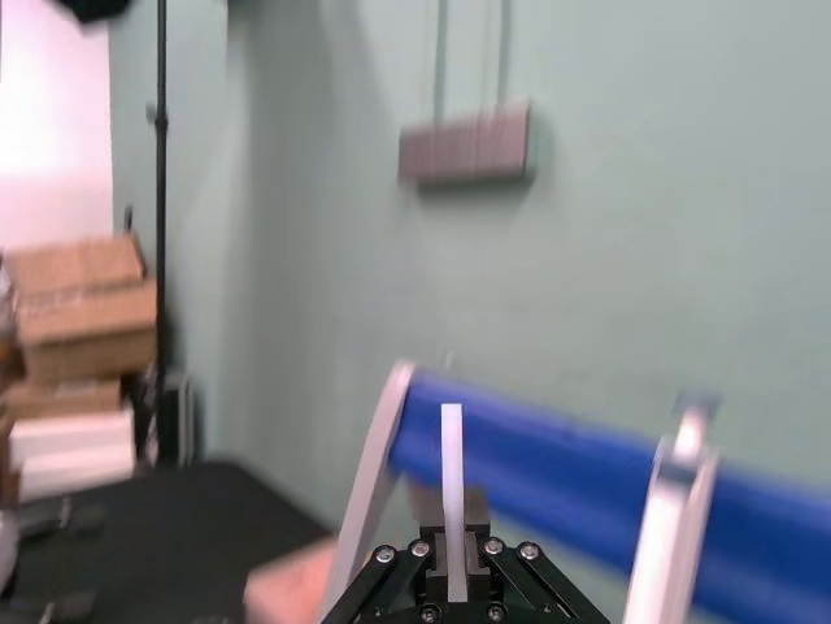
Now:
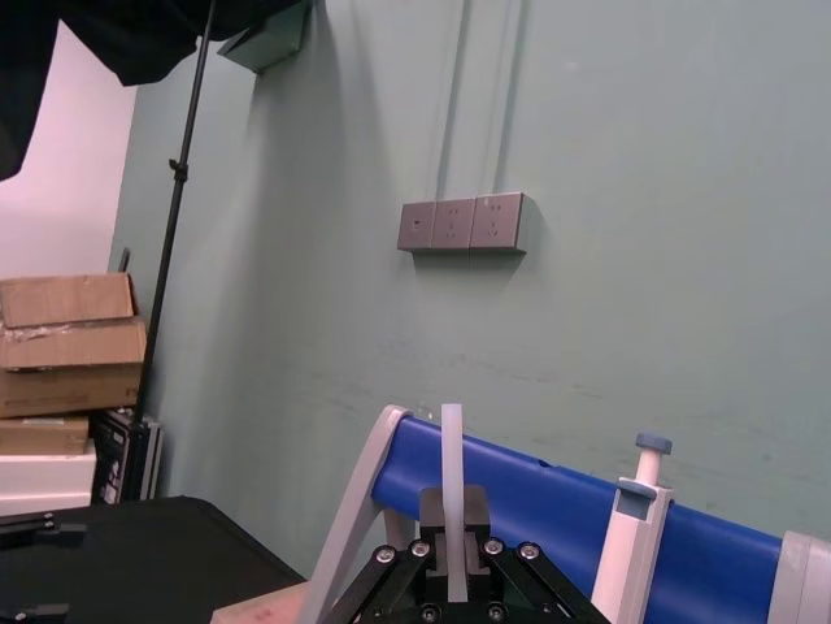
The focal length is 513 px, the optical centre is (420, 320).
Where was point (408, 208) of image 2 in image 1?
[406, 132]
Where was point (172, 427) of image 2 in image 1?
[200, 378]
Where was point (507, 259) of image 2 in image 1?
[515, 182]
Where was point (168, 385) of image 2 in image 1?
[189, 341]
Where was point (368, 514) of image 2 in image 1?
[385, 482]
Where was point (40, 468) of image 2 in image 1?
[81, 432]
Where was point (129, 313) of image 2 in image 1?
[138, 275]
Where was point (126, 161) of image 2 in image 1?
[111, 114]
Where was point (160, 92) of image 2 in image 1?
[131, 32]
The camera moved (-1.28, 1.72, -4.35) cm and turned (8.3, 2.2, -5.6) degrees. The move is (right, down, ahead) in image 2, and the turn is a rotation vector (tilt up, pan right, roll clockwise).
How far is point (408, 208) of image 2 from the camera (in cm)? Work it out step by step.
In image 1: (406, 132)
Lens distortion: small
With the camera's turn undone = (406, 132) rotated by (-8.3, -2.2, 5.6) degrees = (401, 211)
Parallax in x = 401 - 408 = -7 px, too small to triangulate
Depth by eye: about 96.8 cm
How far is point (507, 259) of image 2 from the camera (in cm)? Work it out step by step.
In image 1: (515, 182)
Lens distortion: small
With the camera's turn undone = (515, 182) rotated by (-8.3, -2.2, 5.6) degrees = (502, 268)
Parallax in y = 268 - 259 = 9 px, too small to triangulate
Depth by eye: about 83.2 cm
